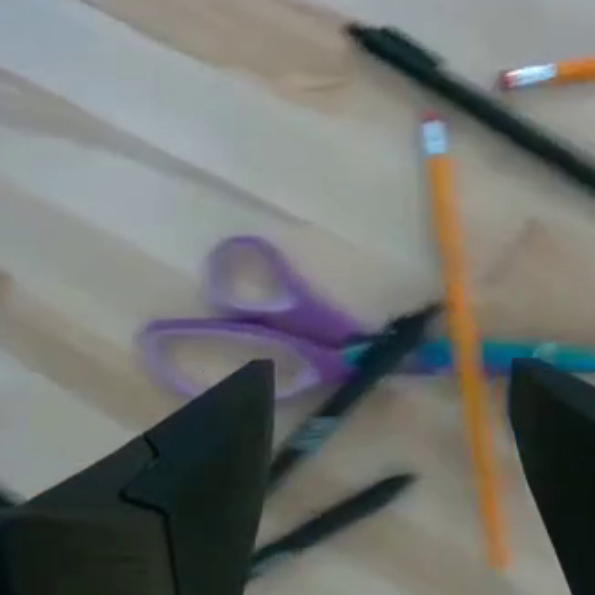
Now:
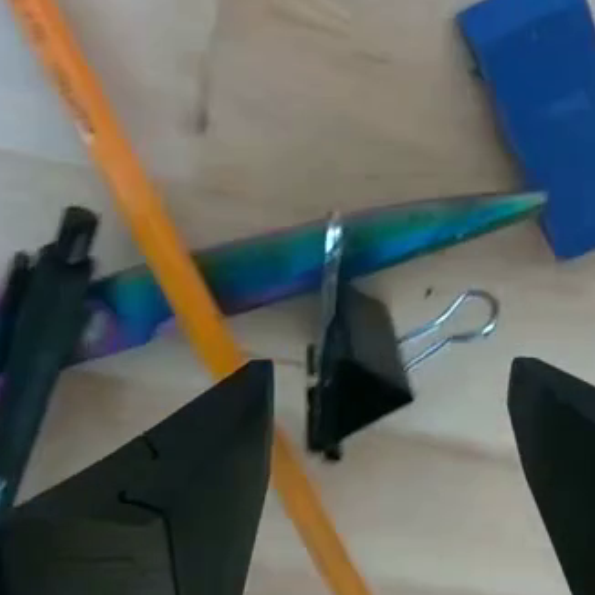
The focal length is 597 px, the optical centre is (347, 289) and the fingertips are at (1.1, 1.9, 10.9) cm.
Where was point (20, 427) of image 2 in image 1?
[349, 396]
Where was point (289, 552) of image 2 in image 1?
[454, 528]
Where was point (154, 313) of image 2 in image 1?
[440, 361]
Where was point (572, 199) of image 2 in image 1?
out of view
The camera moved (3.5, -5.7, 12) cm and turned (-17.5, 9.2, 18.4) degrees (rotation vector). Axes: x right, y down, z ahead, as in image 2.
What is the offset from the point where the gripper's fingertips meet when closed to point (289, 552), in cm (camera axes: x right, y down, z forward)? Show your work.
In image 1: (454, 528)
Lens distortion: small
With the camera's turn undone = (454, 528) rotated by (17.5, -9.2, -18.4) degrees = (390, 307)
Shift in y = 307 − 552 = -245 px
Pixels from centre = 307 − 289 = 18 px
Depth = (focal length × move down − pixels from centre × move ahead) / shift = (597 × (-5.7) − 18 × 12) / (-245) = (-3402.9 − 216) / (-245) = -3618.9 / (-245) = 14.8 cm
Right of the camera = (x − centre x) × depth / focal length = (289 − 347) × 14.8 / 597 = -1.4 cm
Down from the camera = (y − centre y) × depth / focal length = (552 − 289) × 14.8 / 597 = 6.5 cm
Offset = (right, down, depth) − fingertips = (-1.4, 6.5, 14.8) − (1.1, 1.9, 10.9) = (-2.5, 4.6, 3.9) cm
Between the fingers? no
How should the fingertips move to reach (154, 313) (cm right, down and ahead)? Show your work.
In image 1: (440, 361)
Lens distortion: small
With the camera's turn undone = (440, 361) rotated by (17.5, -9.2, -18.4) degrees = (334, 162)
Shift in x = 334 − 154 = 180 px
Pixels from centre = 334 − 347 = -13 px
Depth = (focal length × move right − pixels from centre × move ahead) / shift = (597 × 3.5 − (-13) × 12) / 180 = (2089.5 − (-156)) / 180 = 2245.5 / 180 = 12.5 cm
Right of the camera = (x − centre x) × depth / focal length = (154 − 347) × 12.5 / 597 = -4.0 cm
Down from the camera = (y − centre y) × depth / focal length = (313 − 289) × 12.5 / 597 = 0.5 cm
Offset = (right, down, depth) − fingertips = (-4.0, 0.5, 12.5) − (1.1, 1.9, 10.9) = (-5.1, -1.4, 1.6) cm
Between the fingers? no
